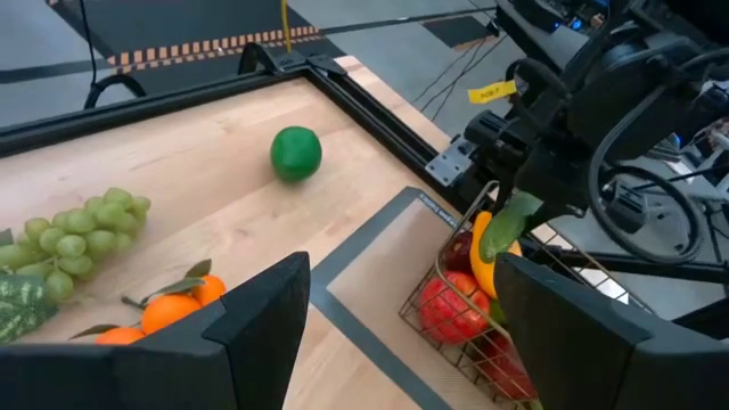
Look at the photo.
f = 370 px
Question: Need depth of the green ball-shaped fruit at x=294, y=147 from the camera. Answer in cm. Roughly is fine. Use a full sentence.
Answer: From where the picture was taken, the green ball-shaped fruit at x=294, y=147 is about 46 cm away.

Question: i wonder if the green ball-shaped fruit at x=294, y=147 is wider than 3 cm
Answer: Yes

